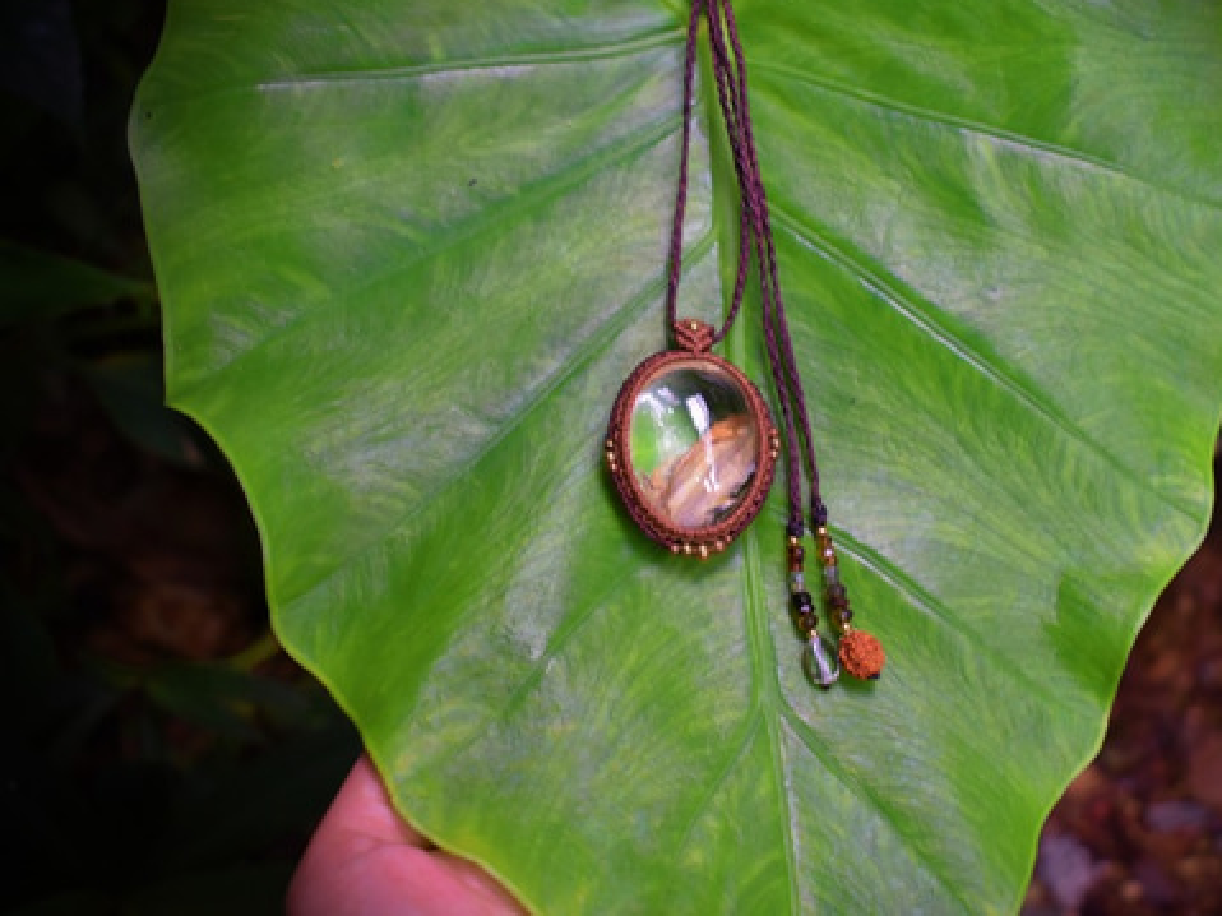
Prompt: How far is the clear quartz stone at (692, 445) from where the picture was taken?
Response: approximately 0.469m

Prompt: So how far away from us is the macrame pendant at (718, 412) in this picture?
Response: approximately 0.474m

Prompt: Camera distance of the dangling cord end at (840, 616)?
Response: approximately 0.463m

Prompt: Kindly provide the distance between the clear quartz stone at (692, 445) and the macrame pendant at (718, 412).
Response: approximately 0.012m

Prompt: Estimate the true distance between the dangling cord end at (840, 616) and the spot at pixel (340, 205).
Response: approximately 0.165m

